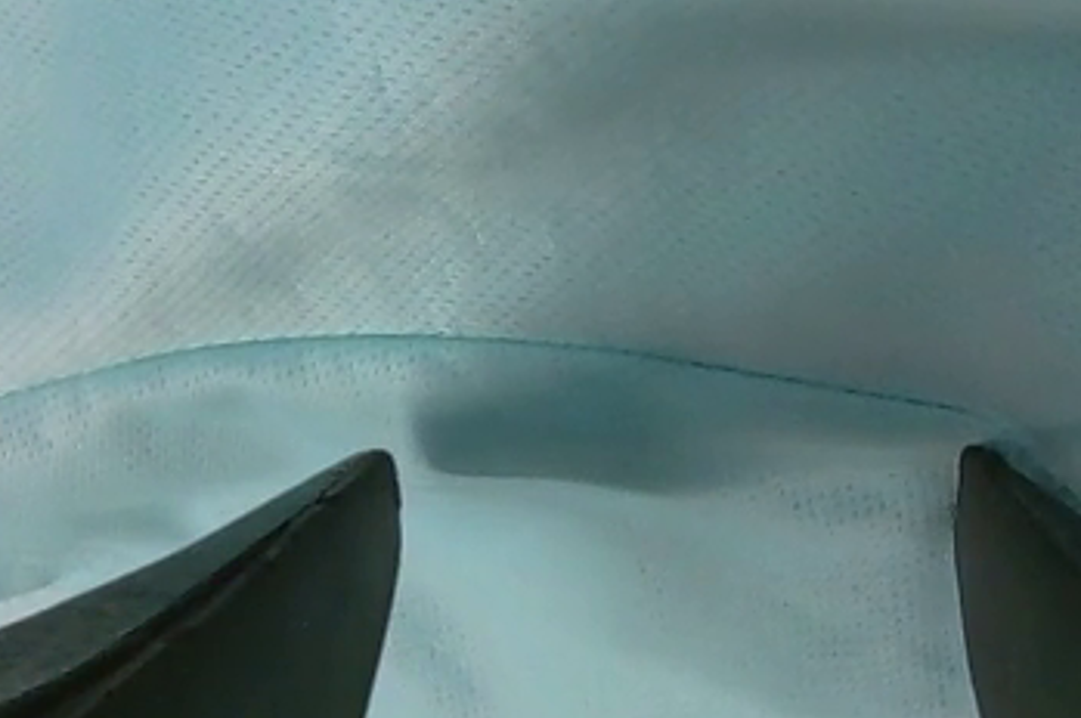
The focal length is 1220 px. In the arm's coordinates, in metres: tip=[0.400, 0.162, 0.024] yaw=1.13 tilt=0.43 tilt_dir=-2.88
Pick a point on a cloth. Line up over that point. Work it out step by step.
Cloth: at (661, 66)
Going straight down, the gripper lands at: (673, 478)
Offset right in the image: about -0.001 m
Offset up in the image: about 0.051 m
Image right, in the arm's axes = (cos(yaw), sin(yaw)) = (cos(1.13), sin(1.13)) = (0.427, 0.904)
Image up, in the arm's axes = (-sin(yaw), cos(yaw)) = (-0.904, 0.427)
Move = offset right * image right + offset up * image up = -0.001 * (0.427, 0.904) + 0.051 * (-0.904, 0.427) = (-0.047, 0.021) m
Goal = tip + move = (0.400, 0.162) + (-0.047, 0.021) = (0.353, 0.183) m
Distance to move = sqrt((-0.047)^2 + 0.021^2) = 0.051 m
Lined up to begin with (within 0.02 m)? 0.051 >= 0.02, so no
